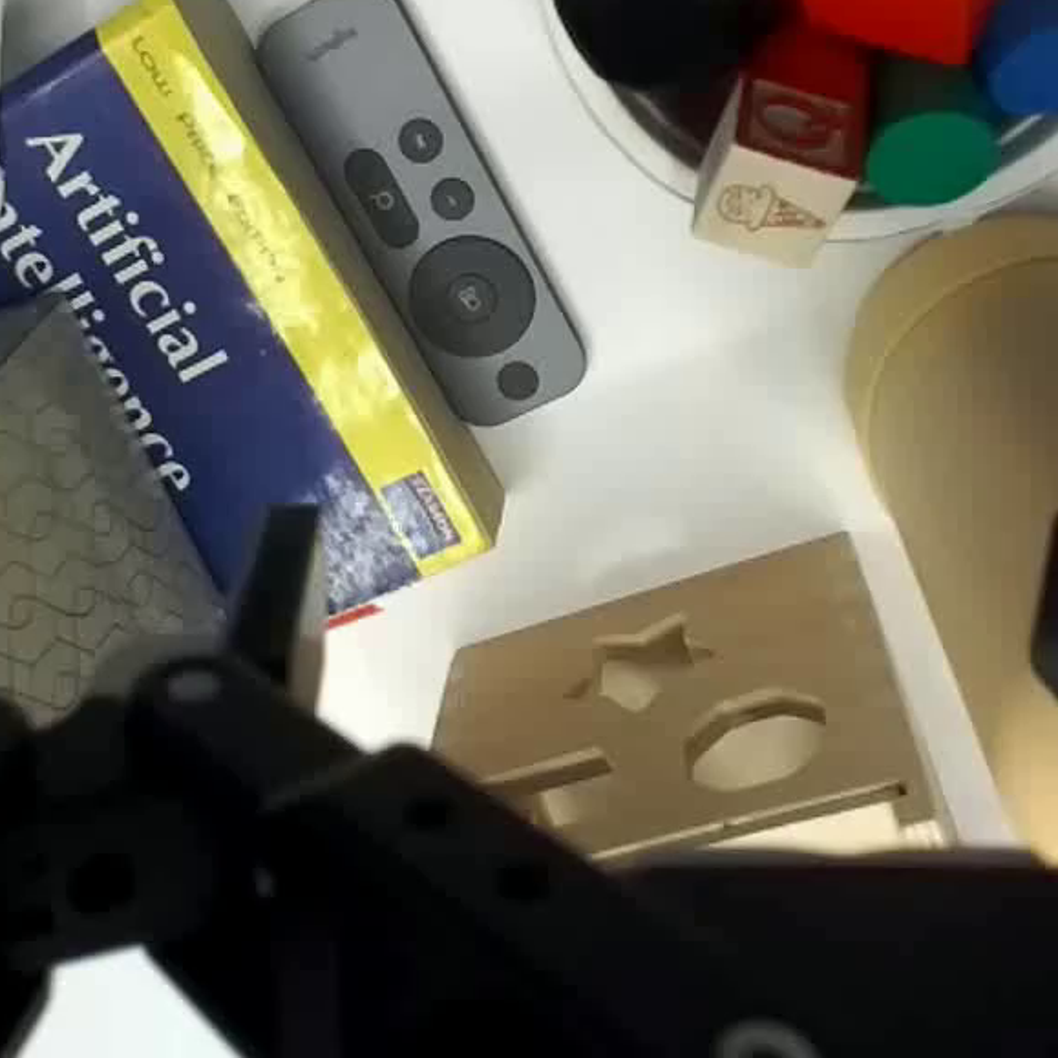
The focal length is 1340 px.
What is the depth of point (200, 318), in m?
0.387
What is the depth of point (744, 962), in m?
0.078
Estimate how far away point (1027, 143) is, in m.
0.326
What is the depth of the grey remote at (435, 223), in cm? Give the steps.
Real span ≈ 13.8 cm
Edges: (311, 3), (538, 404)
Apparent span = √((538 - 311)² + (404 - 3)²) = 461 px
Depth = focal length × real span / apparent span = 1340 × 13.8 / 461 = 40.1 cm
